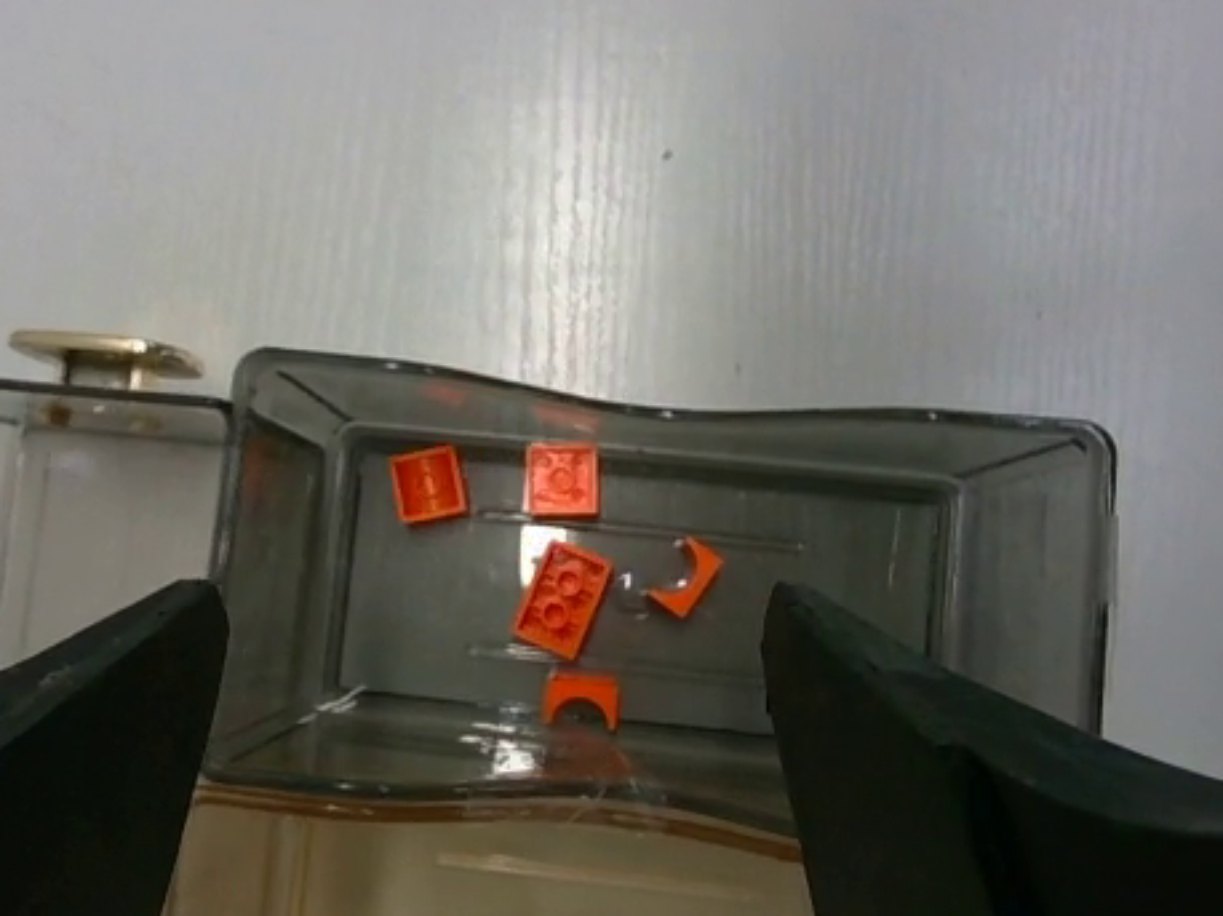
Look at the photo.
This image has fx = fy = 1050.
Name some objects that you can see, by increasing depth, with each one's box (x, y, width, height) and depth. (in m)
1. orange toy brick: [545, 670, 75, 62]; 0.234 m
2. orange toy brick: [526, 443, 75, 75]; 0.238 m
3. orange toy brick: [646, 537, 75, 83]; 0.240 m
4. orange toy brick: [513, 542, 101, 118]; 0.242 m
5. orange toy brick: [390, 446, 80, 77]; 0.248 m
6. gray transparent plastic container: [206, 350, 908, 483]; 0.252 m

